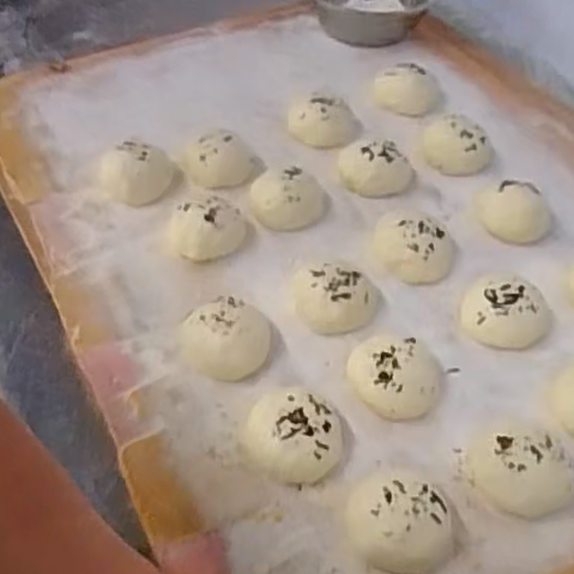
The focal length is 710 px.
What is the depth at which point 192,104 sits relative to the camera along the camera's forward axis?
87.3 cm

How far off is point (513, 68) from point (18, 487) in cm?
88.6

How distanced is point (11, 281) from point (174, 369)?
8.62 inches

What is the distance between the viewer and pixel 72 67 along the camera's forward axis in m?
0.92

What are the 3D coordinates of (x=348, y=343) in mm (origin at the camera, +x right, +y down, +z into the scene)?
(53, 49, 616)

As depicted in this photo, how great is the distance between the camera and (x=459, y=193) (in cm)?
75.4

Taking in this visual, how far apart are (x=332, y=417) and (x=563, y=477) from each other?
0.562ft

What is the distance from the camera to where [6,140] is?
848 mm

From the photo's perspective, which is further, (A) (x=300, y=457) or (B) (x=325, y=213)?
(B) (x=325, y=213)

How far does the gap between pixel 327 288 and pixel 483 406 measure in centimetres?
16.3

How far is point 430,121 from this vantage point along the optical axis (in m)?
0.82

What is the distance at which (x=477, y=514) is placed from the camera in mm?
526

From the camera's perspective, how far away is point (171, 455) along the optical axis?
1.798 ft

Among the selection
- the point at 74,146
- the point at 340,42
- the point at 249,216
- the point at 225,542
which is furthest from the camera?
the point at 340,42

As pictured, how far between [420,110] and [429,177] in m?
0.12

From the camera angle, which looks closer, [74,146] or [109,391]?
[109,391]

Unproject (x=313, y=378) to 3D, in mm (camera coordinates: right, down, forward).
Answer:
(22, 77, 600)

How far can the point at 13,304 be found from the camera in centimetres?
68.1

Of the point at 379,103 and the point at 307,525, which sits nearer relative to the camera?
the point at 307,525

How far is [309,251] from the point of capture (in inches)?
27.59

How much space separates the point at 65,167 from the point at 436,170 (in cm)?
40.8

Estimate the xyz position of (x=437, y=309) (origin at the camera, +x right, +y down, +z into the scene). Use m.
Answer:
(0.136, 0.021, 0.645)

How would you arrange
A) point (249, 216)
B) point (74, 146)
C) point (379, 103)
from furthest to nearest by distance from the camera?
point (379, 103)
point (74, 146)
point (249, 216)
